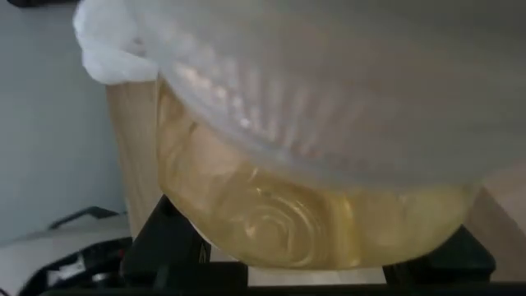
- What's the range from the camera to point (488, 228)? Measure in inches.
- Approx. 12.1 inches
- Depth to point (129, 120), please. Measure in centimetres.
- Approx. 37.2 centimetres
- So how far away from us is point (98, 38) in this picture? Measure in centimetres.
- Approx. 39.8 centimetres
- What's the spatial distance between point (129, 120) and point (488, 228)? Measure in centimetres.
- Approx. 46.8 centimetres
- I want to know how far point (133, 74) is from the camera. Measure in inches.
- Approx. 16.1 inches
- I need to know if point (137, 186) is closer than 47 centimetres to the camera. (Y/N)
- Y
